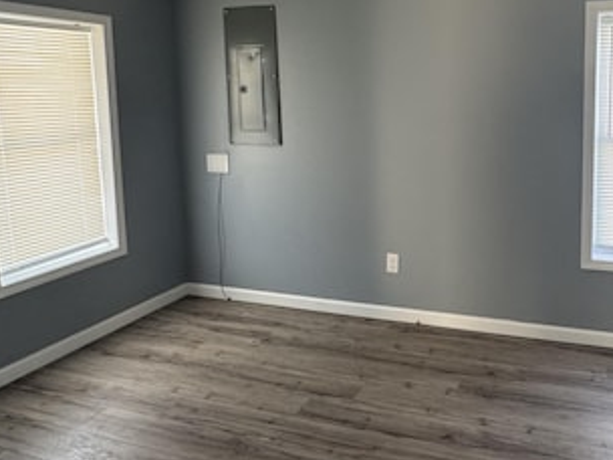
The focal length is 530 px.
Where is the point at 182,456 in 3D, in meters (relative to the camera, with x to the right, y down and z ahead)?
(-0.48, 0.95, 2.62)

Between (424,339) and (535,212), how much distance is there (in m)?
1.07

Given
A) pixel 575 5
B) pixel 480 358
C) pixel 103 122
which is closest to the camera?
pixel 575 5

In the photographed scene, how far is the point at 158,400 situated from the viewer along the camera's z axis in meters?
3.10

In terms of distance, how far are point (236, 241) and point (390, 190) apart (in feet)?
4.32

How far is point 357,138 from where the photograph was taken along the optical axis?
3507mm

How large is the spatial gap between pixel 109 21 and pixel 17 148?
0.97 meters

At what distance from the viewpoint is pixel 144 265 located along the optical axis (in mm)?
4177

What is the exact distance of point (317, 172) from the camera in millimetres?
3729

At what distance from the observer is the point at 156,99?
159 inches

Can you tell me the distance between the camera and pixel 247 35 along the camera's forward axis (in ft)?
12.3

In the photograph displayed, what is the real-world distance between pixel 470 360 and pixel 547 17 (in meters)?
2.06

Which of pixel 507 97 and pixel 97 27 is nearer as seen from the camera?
pixel 507 97

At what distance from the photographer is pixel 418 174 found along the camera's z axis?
3.34 meters

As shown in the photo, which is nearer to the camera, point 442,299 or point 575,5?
point 575,5

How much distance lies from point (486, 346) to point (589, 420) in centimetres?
86

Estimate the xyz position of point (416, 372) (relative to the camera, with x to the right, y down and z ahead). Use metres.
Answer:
(0.65, 0.78, 3.02)

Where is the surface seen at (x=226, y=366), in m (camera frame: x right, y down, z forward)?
(-0.40, 0.75, 3.37)

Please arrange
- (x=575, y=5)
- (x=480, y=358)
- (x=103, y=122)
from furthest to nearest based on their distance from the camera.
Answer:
(x=103, y=122), (x=480, y=358), (x=575, y=5)

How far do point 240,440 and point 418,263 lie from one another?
1486 millimetres

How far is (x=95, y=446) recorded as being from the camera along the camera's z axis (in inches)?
110

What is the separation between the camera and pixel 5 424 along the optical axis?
3071 mm
